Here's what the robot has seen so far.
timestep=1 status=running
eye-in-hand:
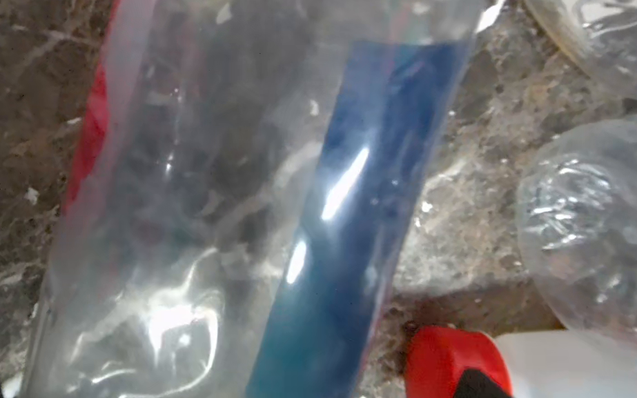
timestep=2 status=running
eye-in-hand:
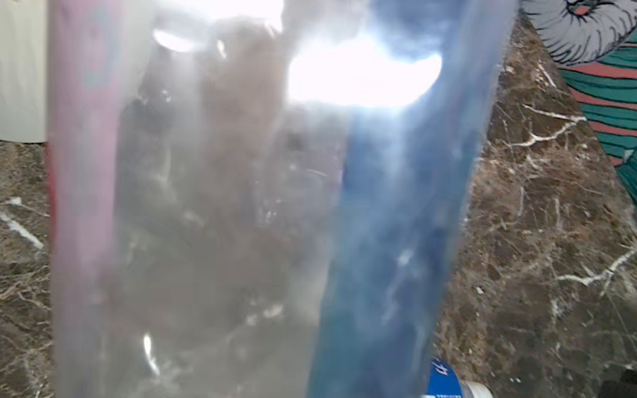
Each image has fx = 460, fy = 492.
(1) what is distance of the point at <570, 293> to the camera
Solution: 59.8 centimeters.
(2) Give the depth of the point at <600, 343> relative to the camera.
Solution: 59.1 centimeters.
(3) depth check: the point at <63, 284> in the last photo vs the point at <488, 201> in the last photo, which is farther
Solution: The point at <488, 201> in the last photo.
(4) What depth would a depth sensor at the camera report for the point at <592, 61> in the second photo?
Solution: 81.0 centimeters.
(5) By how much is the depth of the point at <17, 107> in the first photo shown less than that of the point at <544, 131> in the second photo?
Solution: 58.6 centimeters.
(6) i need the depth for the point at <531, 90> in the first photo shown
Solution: 16.5 centimeters.
